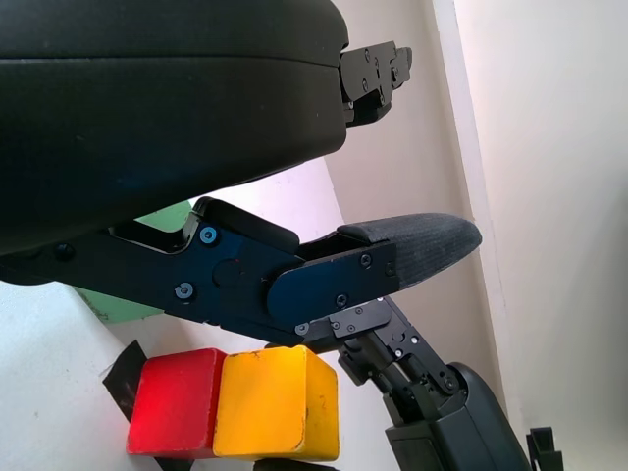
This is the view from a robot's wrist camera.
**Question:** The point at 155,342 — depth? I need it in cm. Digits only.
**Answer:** 21.6

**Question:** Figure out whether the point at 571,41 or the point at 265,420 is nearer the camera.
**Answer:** point at 265,420

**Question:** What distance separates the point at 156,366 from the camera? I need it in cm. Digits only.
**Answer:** 19.9

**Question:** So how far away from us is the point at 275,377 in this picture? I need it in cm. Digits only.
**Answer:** 18.6

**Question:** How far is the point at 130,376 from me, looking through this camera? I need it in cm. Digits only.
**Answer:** 19.4

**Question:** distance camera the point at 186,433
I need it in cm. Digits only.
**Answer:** 17.8

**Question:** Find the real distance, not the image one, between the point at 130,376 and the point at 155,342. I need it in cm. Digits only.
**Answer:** 2.5

